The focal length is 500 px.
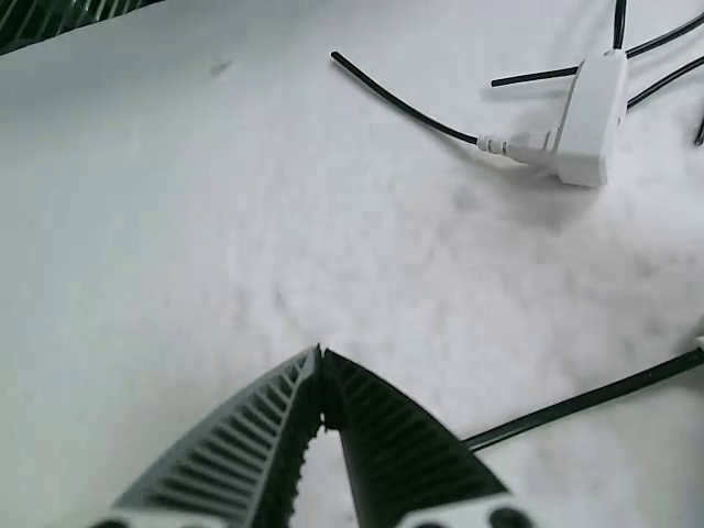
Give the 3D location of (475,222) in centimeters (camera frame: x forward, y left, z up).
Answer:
(23.2, -5.8, 2.0)

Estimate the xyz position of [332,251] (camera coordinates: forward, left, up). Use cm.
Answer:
(24.9, 1.0, 0.7)

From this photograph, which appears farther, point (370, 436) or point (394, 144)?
point (394, 144)

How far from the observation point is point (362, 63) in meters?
0.311

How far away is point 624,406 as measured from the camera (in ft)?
0.584

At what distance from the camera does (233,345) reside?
239 millimetres

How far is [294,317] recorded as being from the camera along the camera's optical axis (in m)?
0.237

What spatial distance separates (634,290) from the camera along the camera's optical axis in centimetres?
19.6

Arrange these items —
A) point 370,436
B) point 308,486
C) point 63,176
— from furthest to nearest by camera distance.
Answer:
point 63,176 → point 308,486 → point 370,436

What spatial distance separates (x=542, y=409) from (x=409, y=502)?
0.393 feet

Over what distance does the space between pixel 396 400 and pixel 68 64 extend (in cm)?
45.6

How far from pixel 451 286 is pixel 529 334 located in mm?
39

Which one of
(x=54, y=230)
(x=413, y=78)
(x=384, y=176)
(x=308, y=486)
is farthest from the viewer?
(x=54, y=230)

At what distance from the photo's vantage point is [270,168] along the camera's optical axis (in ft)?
0.954

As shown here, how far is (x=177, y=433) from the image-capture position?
0.740ft

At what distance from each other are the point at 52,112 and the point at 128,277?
206mm

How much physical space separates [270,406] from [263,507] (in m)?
0.026

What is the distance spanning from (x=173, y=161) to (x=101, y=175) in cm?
5.6

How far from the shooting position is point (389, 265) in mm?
235

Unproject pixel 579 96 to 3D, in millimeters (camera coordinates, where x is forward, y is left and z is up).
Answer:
(209, -95, 71)

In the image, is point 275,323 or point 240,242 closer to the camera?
point 275,323

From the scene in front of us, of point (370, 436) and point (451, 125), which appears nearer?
point (370, 436)

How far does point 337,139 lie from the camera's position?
0.286 metres
